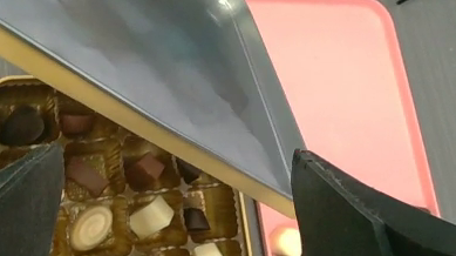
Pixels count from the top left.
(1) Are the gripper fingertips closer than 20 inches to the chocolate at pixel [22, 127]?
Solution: yes
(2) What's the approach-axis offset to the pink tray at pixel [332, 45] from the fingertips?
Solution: 11.3 inches
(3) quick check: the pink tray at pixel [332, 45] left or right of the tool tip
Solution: right
